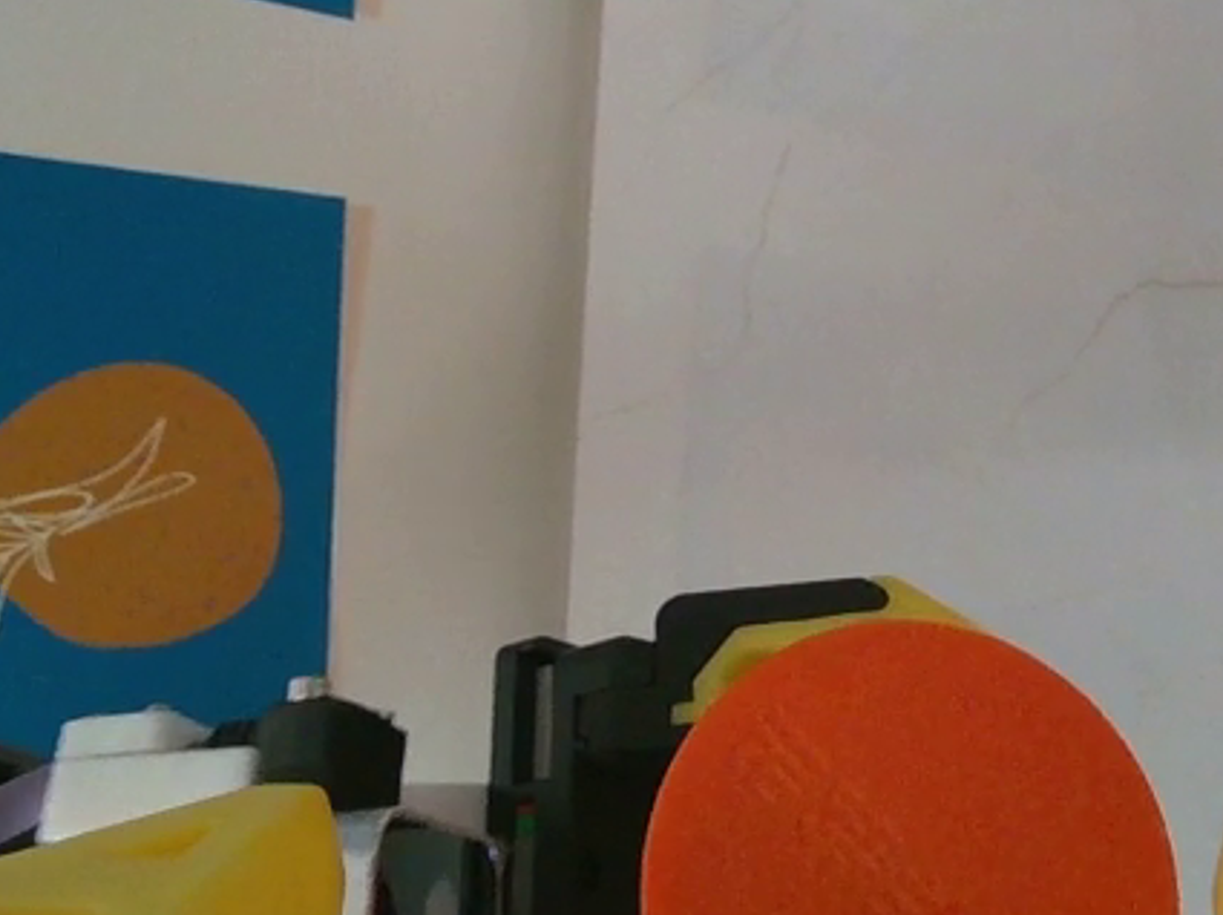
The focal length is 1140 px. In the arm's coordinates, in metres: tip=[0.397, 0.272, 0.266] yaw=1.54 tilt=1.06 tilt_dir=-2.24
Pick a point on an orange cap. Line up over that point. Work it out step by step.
Orange cap: at (913, 879)
Going straight down, the gripper lands at: (888, 823)
Offset right in the picture ~ 0.001 m
Offset up in the picture ~ -0.005 m
Picture right, in the arm's axes = (cos(yaw), sin(yaw)) = (cos(1.54), sin(1.54)) = (0.031, 1.000)
Picture up, in the arm's axes = (-sin(yaw), cos(yaw)) = (-1.000, 0.031)
Move = offset right * picture right + offset up * picture up = 0.001 * (0.031, 1.000) + (-0.005) * (-1.000, 0.031) = (0.005, 0.001) m
Goal = tip + move = (0.397, 0.272) + (0.005, 0.001) = (0.402, 0.273) m
Distance to move = sqrt(0.005**2 + 0.001**2) = 0.005 m
Already lined up (within 0.02 m)? 0.005 < 0.02, so yes
